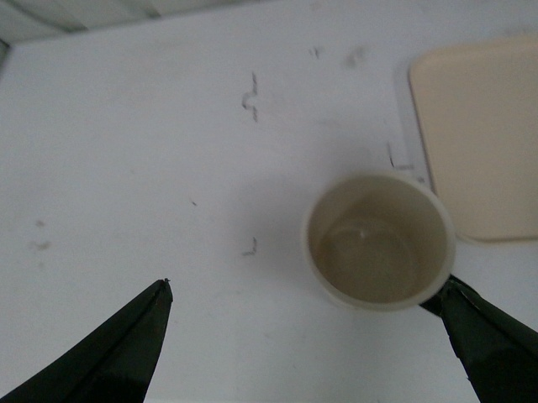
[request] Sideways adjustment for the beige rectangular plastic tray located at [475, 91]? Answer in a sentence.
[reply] That's 203 millimetres right.
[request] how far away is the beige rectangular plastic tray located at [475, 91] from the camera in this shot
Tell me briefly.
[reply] Estimated at 341 millimetres.
